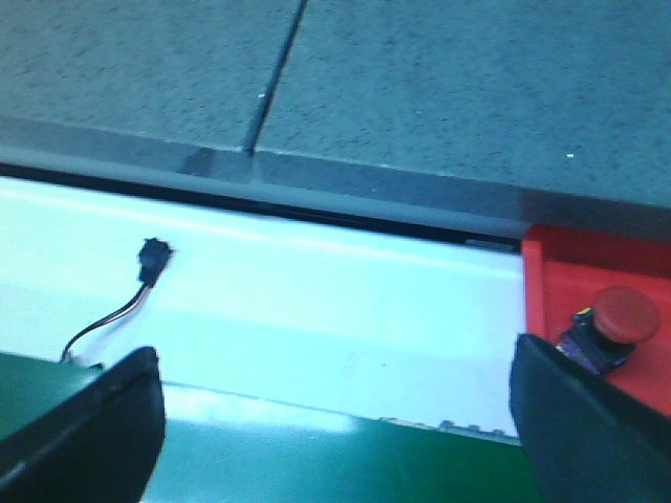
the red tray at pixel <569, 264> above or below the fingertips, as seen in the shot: Above
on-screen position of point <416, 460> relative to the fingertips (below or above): Below
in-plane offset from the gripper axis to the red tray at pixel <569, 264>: Right: 18.7 cm / down: 9.1 cm
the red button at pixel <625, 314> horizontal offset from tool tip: Right: 17.3 cm
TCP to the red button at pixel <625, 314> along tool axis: 17.3 cm
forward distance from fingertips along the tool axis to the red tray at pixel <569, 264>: 27.7 cm
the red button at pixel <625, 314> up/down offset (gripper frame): Down: 7.9 cm
